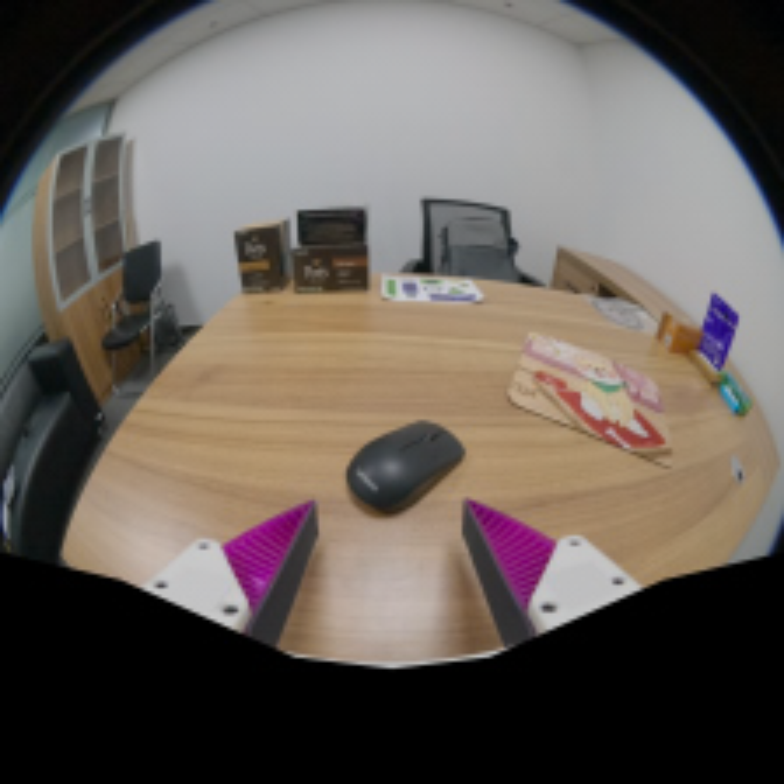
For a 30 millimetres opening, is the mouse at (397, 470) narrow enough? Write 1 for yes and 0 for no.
0
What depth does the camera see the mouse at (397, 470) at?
The camera is 0.229 metres from the mouse at (397, 470).
